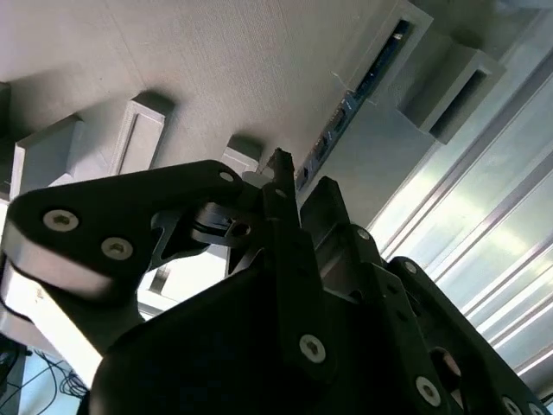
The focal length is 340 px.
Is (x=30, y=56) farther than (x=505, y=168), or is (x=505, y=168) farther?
(x=505, y=168)

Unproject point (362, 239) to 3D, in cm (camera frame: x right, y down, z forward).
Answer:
(3.1, 1.3, 12.2)

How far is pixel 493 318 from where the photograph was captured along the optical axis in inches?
9.34

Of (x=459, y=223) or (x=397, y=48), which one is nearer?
(x=397, y=48)

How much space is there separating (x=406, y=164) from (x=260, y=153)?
0.074m

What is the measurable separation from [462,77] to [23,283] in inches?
5.98

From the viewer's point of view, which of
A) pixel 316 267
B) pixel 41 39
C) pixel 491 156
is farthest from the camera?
pixel 491 156

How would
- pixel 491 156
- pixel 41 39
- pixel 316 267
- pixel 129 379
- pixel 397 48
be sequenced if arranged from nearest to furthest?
pixel 129 379 → pixel 316 267 → pixel 397 48 → pixel 41 39 → pixel 491 156

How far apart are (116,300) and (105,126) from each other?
0.126m

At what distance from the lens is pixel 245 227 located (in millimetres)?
110

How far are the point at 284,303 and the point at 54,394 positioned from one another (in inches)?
79.22

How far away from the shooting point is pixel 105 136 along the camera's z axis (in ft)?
0.562

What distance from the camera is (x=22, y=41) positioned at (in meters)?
0.150

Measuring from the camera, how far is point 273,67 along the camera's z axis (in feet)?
0.495

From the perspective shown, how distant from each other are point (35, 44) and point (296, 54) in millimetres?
116

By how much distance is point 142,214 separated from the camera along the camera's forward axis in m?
0.083

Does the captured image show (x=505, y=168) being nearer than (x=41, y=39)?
No

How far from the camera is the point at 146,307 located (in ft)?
0.807

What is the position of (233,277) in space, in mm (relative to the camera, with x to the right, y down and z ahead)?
(-10, 18, 86)

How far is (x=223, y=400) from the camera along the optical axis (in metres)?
0.058

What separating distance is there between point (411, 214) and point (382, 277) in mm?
109

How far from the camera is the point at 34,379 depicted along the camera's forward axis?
5.039 ft

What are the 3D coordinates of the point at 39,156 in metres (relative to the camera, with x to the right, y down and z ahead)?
(-0.102, -0.021, 0.146)
